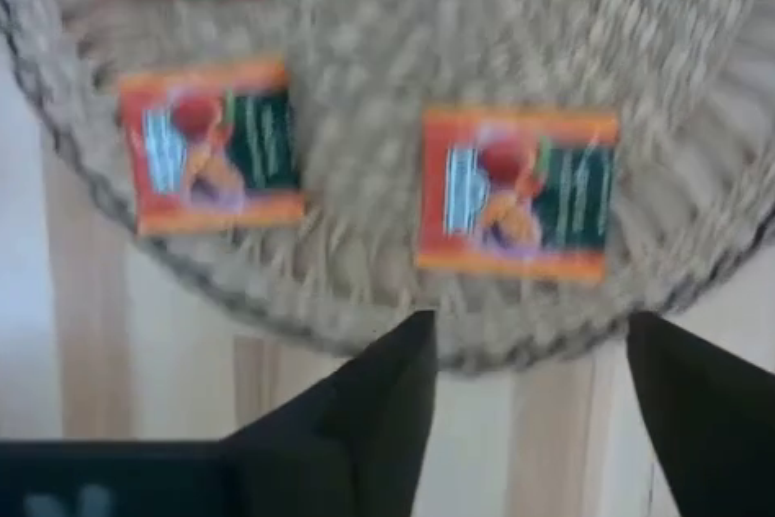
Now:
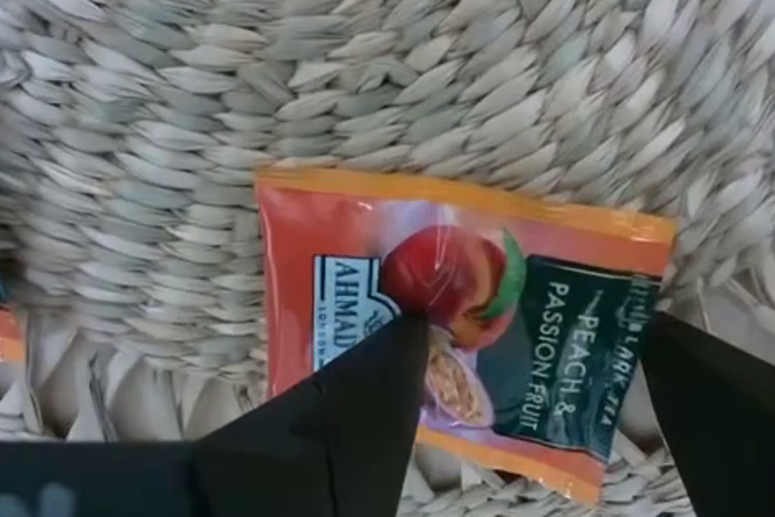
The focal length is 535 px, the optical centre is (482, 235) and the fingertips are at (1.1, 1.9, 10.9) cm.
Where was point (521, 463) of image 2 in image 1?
[554, 267]
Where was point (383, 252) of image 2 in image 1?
[479, 151]
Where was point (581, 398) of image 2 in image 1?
[585, 217]
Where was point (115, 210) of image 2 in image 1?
[350, 145]
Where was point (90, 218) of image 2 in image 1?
[337, 150]
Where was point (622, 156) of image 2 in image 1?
[588, 96]
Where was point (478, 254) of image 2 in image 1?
[525, 147]
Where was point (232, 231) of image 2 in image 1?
[404, 151]
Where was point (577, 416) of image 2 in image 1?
[585, 232]
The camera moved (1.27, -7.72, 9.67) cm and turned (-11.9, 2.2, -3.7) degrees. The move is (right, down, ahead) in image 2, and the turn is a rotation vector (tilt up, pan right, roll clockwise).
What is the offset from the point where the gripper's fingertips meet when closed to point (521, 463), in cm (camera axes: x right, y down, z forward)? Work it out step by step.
Same point in image 1: (554, 267)
Lens distortion: small
With the camera's turn undone = (554, 267) rotated by (11.9, -2.2, 3.7) degrees = (535, 159)
Shift in y = 159 − 463 = -304 px
Pixels from centre = 159 − 235 = -76 px
Depth = (focal length × move down − pixels from centre × move ahead) / shift = (535 × (-7.72) − (-76) × 9.67) / (-304) = (-4130.2 − (-734.92)) / (-304) = -3395.28 / (-304) = 11.2 cm
Right of the camera = (x − centre x) × depth / focal length = (521 − 482) × 11.2 / 535 = 0.8 cm
Down from the camera = (y − centre y) × depth / focal length = (463 − 235) × 11.2 / 535 = 4.8 cm
Offset = (right, down, depth) − fingertips = (0.8, 4.8, 11.2) − (1.1, 1.9, 10.9) = (-0.3, 2.9, 0.3) cm
Between the fingers? no
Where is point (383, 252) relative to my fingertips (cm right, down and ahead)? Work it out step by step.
Same point in image 1: (479, 151)
Lens distortion: small
With the camera's turn undone = (479, 151) rotated by (11.9, -2.2, 3.7) degrees = (467, 31)
Shift in y = 31 − 252 = -221 px
Pixels from centre = 31 − 235 = -204 px
Depth = (focal length × move down − pixels from centre × move ahead) / shift = (535 × (-7.72) − (-204) × 9.67) / (-221) = (-4130.2 − (-1972.68)) / (-221) = -2157.52 / (-221) = 9.8 cm
Right of the camera = (x − centre x) × depth / focal length = (383 − 482) × 9.8 / 535 = -1.8 cm
Down from the camera = (y − centre y) × depth / focal length = (252 − 235) × 9.8 / 535 = 0.3 cm
Offset = (right, down, depth) − fingertips = (-1.8, 0.3, 9.8) − (1.1, 1.9, 10.9) = (-2.9, -1.6, -1.1) cm
Between the fingers? no
